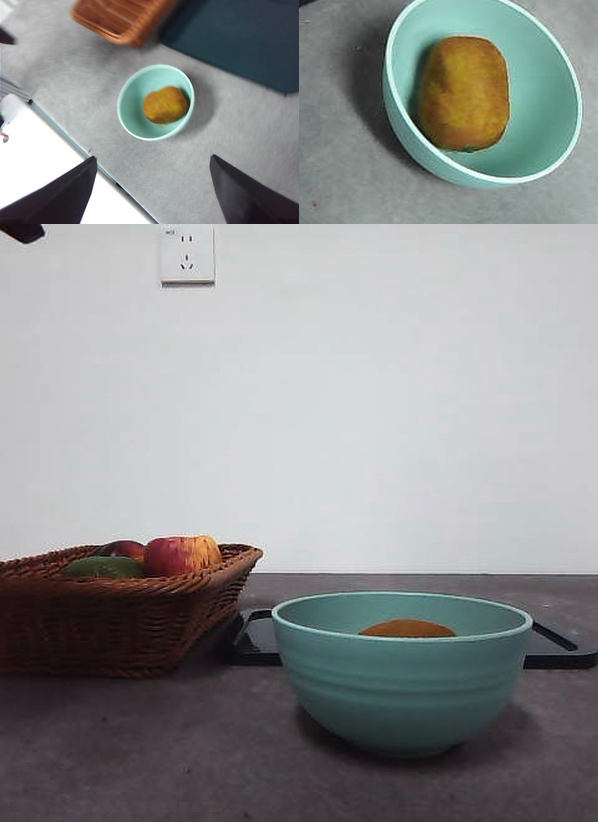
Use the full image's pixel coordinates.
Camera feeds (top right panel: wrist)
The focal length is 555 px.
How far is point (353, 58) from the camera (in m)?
0.341
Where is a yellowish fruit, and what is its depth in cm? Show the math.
Pixel: (465, 93)
Opposite edges: (463, 36), (463, 151)
Apparent span = 151 - 36 = 115 px
Actual span ~ 6.8 cm
Depth = focal length * actual span / apparent span = 555 * 6.8 / 115 = 32.8 cm
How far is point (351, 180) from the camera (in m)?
0.314
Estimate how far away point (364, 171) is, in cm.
32.0
